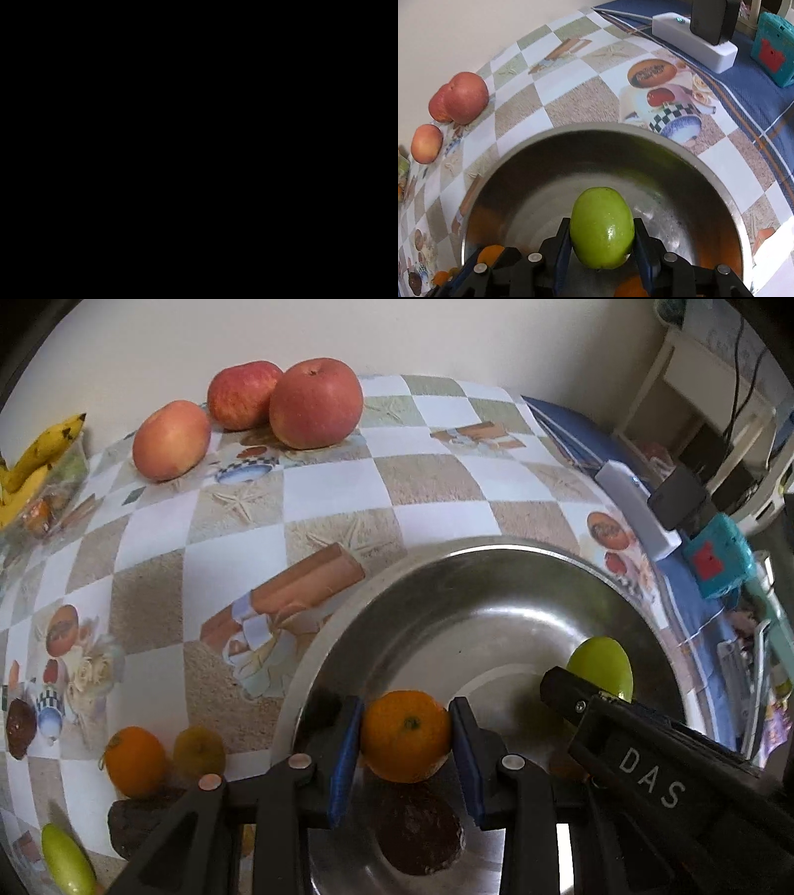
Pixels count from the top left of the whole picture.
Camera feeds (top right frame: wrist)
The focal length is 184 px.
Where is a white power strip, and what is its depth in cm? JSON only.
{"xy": [694, 39], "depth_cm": 14.5}
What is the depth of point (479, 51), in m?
0.24
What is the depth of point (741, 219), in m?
0.09
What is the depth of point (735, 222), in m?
0.09
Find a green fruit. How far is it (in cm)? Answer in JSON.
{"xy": [602, 227], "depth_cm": 9.3}
